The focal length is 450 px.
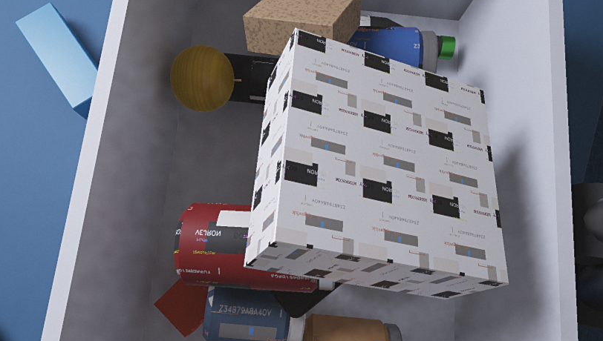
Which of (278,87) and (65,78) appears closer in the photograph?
(278,87)

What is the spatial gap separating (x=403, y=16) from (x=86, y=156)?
47.6 cm

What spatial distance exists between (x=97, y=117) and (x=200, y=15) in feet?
1.044

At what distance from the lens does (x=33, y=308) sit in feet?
1.763

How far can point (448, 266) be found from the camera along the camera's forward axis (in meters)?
0.307

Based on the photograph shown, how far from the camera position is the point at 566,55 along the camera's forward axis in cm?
64.4

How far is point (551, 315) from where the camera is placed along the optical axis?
357 millimetres

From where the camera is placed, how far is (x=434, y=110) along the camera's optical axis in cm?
36.2

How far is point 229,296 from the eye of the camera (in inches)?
17.30

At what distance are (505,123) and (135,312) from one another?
1.470 ft

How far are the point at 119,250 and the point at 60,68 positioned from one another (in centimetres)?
27.8

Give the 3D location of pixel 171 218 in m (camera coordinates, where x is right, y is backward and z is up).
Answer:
(-0.164, -0.565, -0.060)

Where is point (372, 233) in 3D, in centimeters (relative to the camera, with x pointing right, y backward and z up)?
(4.7, -29.6, -4.2)

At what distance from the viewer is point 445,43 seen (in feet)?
1.926

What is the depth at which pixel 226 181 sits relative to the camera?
0.579 m

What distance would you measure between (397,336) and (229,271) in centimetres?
22.1

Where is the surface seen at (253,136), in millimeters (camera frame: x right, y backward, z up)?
(-63, -594, 45)

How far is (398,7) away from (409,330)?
43.2 centimetres

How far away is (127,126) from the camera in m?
0.418
